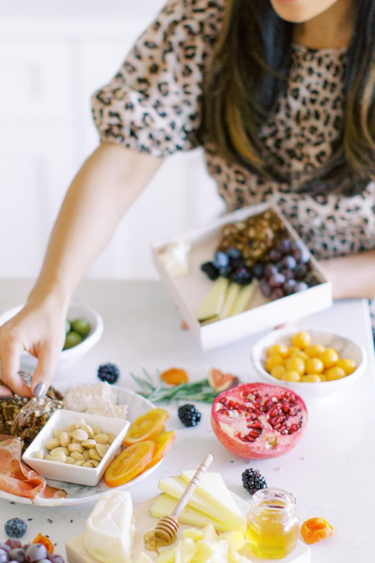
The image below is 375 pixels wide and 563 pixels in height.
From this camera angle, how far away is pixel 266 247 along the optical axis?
1.56 m

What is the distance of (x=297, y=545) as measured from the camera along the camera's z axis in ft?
3.58

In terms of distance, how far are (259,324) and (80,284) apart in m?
0.44

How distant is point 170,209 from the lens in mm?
3059

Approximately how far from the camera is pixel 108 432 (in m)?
1.25

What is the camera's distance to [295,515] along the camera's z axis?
108 centimetres

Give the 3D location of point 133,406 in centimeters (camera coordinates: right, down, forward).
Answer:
(-8, 19, 134)

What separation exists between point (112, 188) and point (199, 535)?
2.55ft

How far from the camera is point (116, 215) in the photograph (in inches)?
65.7

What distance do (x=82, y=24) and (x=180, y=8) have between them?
1108 mm

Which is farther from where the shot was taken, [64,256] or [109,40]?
[109,40]

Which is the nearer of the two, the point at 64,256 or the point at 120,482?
the point at 120,482

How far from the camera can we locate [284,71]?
65.9 inches

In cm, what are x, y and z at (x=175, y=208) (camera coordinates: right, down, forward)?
(-4, -26, 306)

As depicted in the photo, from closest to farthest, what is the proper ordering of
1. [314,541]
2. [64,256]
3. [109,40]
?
[314,541] → [64,256] → [109,40]

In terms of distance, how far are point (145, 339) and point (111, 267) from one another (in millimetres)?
1619

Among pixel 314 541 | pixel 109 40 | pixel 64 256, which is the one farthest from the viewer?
pixel 109 40

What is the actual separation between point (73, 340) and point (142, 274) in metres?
1.73

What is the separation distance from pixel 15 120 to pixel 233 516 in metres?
2.11

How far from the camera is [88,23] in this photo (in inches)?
107

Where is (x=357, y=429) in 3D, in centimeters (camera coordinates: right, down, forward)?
(26, 22, 133)

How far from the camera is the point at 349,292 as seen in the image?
164 cm

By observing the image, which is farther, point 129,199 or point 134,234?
point 134,234
